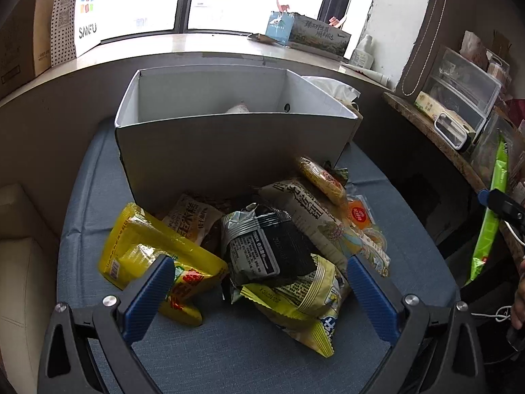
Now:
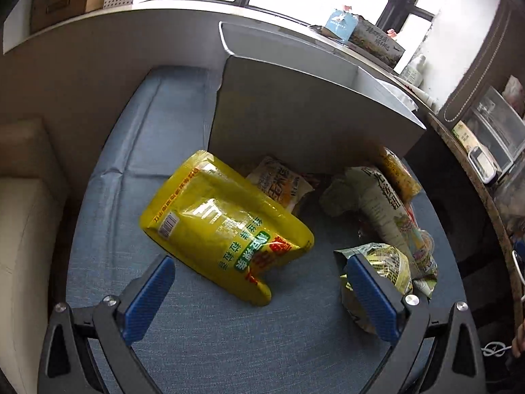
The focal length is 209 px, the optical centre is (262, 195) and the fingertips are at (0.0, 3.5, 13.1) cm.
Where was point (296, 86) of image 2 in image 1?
[191, 130]
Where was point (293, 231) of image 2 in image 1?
[203, 261]
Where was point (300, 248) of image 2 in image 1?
[213, 276]
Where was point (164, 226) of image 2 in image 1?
[112, 270]
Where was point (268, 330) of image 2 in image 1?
[202, 347]
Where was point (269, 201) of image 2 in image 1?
[179, 239]
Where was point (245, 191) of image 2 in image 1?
[161, 233]
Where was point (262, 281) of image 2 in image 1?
[190, 306]
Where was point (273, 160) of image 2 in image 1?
[187, 196]
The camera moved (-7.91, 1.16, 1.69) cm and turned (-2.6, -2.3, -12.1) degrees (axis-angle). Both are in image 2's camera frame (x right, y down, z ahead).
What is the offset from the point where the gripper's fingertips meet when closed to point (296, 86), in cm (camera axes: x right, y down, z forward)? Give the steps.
Same point in image 1: (191, 130)
Lens distortion: too large to triangulate
Estimated depth ≈ 15.2 cm
Right of the camera ≈ 2.8 cm
Down from the camera ≈ -8.9 cm
From the fingertips = (right, down, depth) − fingertips = (2.8, -8.9, 15.2) − (0.0, 3.5, 13.1) = (2.8, -12.4, 2.1) cm
Between the fingers? no
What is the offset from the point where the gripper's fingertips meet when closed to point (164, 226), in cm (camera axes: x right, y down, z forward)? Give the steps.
Same point in image 1: (112, 270)
Lens distortion: too large to triangulate
Estimated depth ≈ 14.9 cm
Right of the camera ≈ -7.7 cm
Down from the camera ≈ 2.4 cm
From the fingertips = (right, down, depth) − fingertips = (-7.7, 2.4, 14.9) − (0.0, 3.5, 13.1) = (-7.7, -1.1, 1.8) cm
Between the fingers? no
